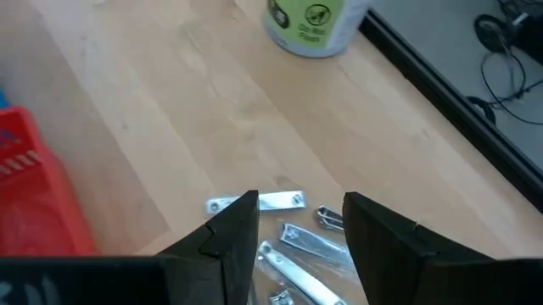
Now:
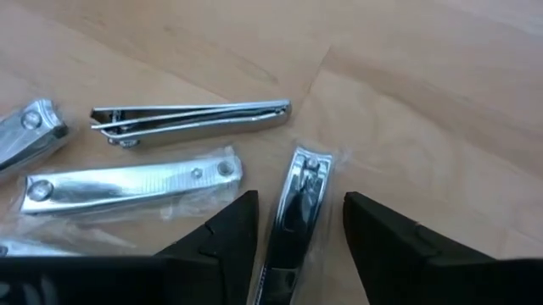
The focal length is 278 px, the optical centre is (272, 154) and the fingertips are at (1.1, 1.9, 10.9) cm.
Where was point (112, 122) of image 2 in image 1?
[324, 214]
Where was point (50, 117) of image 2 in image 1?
[303, 201]
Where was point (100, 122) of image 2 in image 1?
[320, 212]
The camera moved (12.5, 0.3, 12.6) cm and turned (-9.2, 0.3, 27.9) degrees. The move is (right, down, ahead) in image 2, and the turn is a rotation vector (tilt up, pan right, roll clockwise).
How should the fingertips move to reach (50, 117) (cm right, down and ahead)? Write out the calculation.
Match in image 1: (303, 201)
Lens distortion: small
Corrected for the turn = (303, 201) rotated by (9.2, -0.3, -27.9) degrees = (309, 138)
Parallax in x = 309 − 50 = 259 px
Pixels from centre = 309 − 272 = 37 px
Depth = (focal length × move right − pixels from centre × move ahead) / parallax = (278 × 12.5 − 37 × 12.6) / 259 = (3475 − 466.2) / 259 = 3008.8 / 259 = 11.6 cm
Right of the camera = (x − centre x) × depth / focal length = (50 − 272) × 11.6 / 278 = -9.3 cm
Down from the camera = (y − centre y) × depth / focal length = (117 − 154) × 11.6 / 278 = -1.5 cm
Offset = (right, down, depth) − fingertips = (-9.3, -1.5, 11.6) − (1.1, 1.9, 10.9) = (-10.4, -3.4, 0.7) cm
Between the fingers? no
